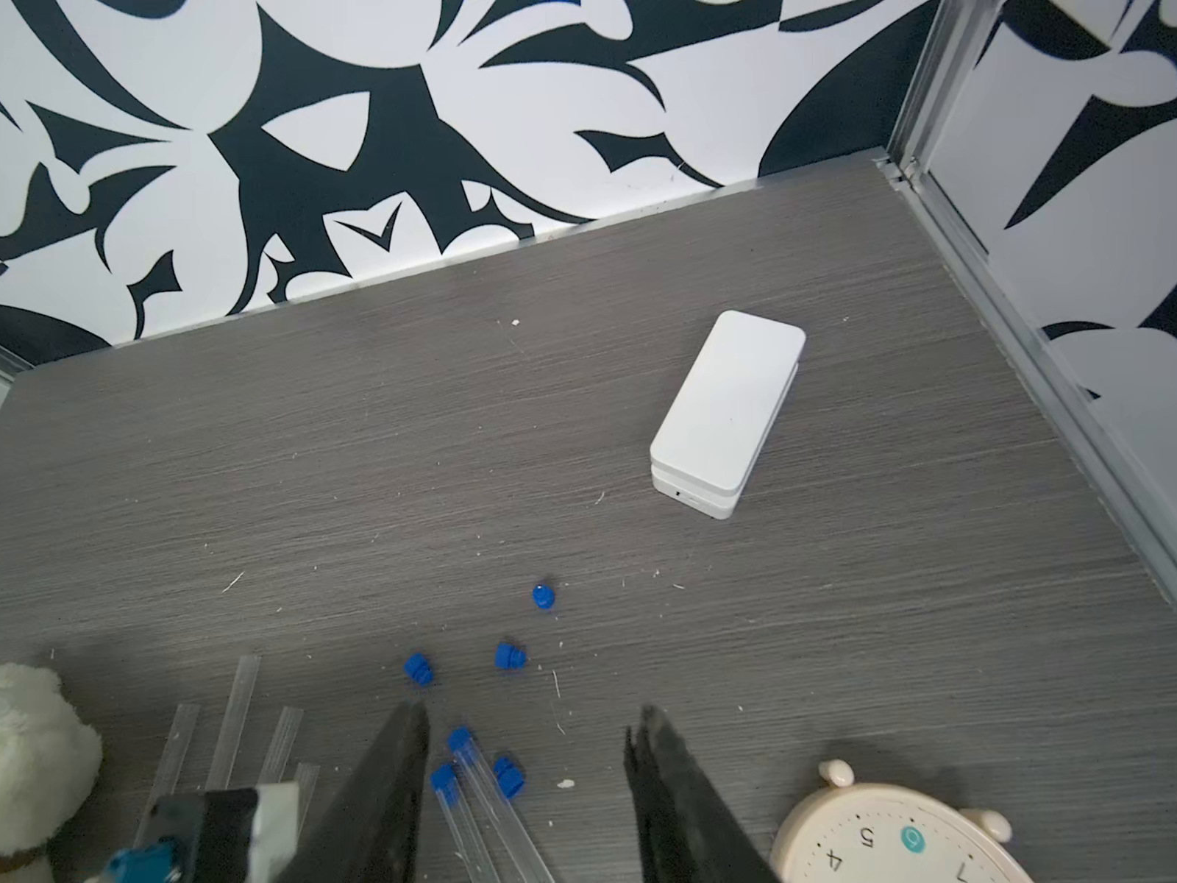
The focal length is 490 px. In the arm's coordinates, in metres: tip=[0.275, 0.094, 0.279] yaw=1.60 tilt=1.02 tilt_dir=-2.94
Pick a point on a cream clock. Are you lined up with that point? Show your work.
Cream clock: at (865, 832)
Spot straight below the gripper: (658, 753)
Error right in the image ≈ 0.105 m
Error up in the image ≈ -0.034 m
Image right, in the arm's axes = (cos(yaw), sin(yaw)) = (cos(1.60), sin(1.60)) = (-0.029, 1.000)
Image up, in the arm's axes = (-sin(yaw), cos(yaw)) = (-1.000, -0.029)
Move = error right · image right + error up · image up = 0.105 · (-0.029, 1.000) + (-0.034) · (-1.000, -0.029) = (0.031, 0.106) m
Target = tip + move = (0.275, 0.094) + (0.031, 0.106) = (0.306, 0.200) m
Length of the move = √(0.031² + 0.106²) = 0.110 m
Lined up (within 0.02 m)? 0.110 ≥ 0.02, so no
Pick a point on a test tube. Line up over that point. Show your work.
Test tube: at (488, 792)
Spot straight below the gripper: (658, 753)
Error right in the image ≈ -0.116 m
Error up in the image ≈ -0.023 m
Image right, in the arm's axes = (cos(yaw), sin(yaw)) = (cos(1.60), sin(1.60)) = (-0.029, 1.000)
Image up, in the arm's axes = (-sin(yaw), cos(yaw)) = (-1.000, -0.029)
Move = error right · image right + error up · image up = -0.116 · (-0.029, 1.000) + (-0.023) · (-1.000, -0.029) = (0.026, -0.115) m
Target = tip + move = (0.275, 0.094) + (0.026, -0.115) = (0.301, -0.021) m
Length of the move = √(0.026² + (-0.115)²) = 0.118 m
Lined up before moving (within 0.02 m)? 0.118 ≥ 0.02, so no
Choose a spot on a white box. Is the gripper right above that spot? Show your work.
White box: at (708, 443)
Spot straight below the gripper: (658, 753)
Error right in the image ≈ 0.059 m
Error up in the image ≈ 0.179 m
Image right, in the arm's axes = (cos(yaw), sin(yaw)) = (cos(1.60), sin(1.60)) = (-0.029, 1.000)
Image up, in the arm's axes = (-sin(yaw), cos(yaw)) = (-1.000, -0.029)
Move = error right · image right + error up · image up = 0.059 · (-0.029, 1.000) + 0.179 · (-1.000, -0.029) = (-0.181, 0.054) m
Target = tip + move = (0.275, 0.094) + (-0.181, 0.054) = (0.094, 0.148) m
Length of the move = √((-0.181)² + 0.054²) = 0.189 m
Lined up (within 0.02 m)? 0.189 ≥ 0.02, so no
